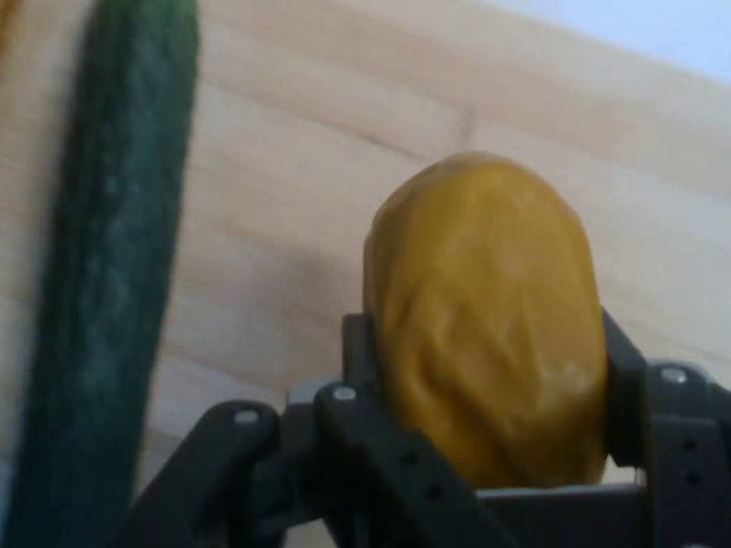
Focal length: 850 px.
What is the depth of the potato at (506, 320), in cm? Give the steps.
True span ≈ 4.1 cm
Edge pixels: (374, 323), (602, 318)
Span in pixels = √((602 - 374)² + (323 - 318)²) = 228 px
Depth = focal length · true span / span in pixels = 850 · 4.1 / 228 = 15.3 cm
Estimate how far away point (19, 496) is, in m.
0.250
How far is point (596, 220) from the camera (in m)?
0.327
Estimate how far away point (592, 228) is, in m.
0.326
